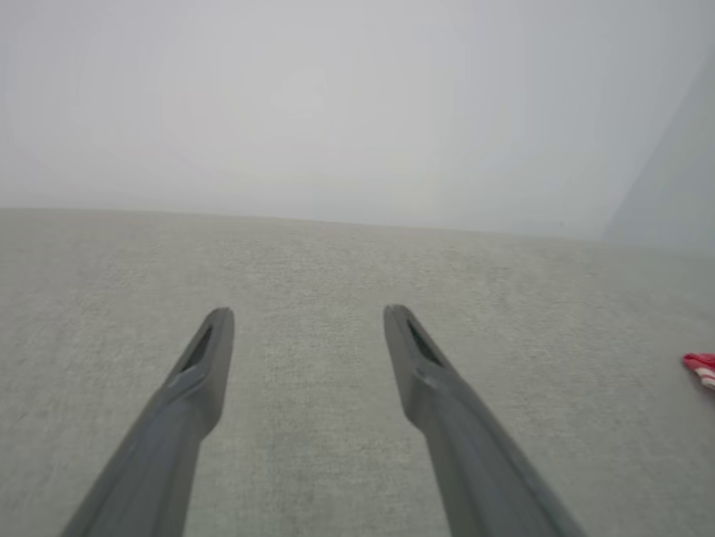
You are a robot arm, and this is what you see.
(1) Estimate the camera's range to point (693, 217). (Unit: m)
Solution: 0.81 m.
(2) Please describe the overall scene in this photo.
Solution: Two grey gripper fingers extend from the bottom of the view over a mostly empty, greyish surface. A red and white item is partly visible at the right edge, and pale walls stand in the background.
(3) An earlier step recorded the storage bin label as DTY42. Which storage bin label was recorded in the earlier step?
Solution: The recorded storage bin label was DTY42.
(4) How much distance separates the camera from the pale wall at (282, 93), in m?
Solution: 0.48 m.
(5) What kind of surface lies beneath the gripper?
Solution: A plain, greyish, finely textured surface.
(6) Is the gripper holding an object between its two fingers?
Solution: No, there is nothing between the gripper's fingers.
